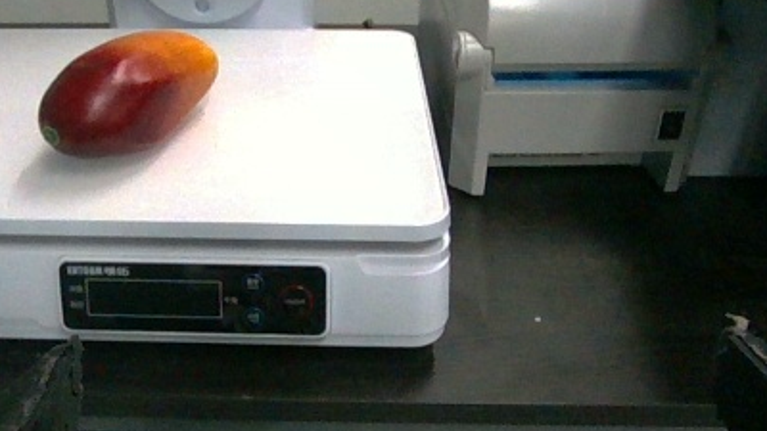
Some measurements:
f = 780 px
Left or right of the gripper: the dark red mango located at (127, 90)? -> left
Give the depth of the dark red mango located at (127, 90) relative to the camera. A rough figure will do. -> 40 centimeters
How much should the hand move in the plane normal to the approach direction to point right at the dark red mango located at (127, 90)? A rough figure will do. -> left by 11 centimeters / down by 9 centimeters
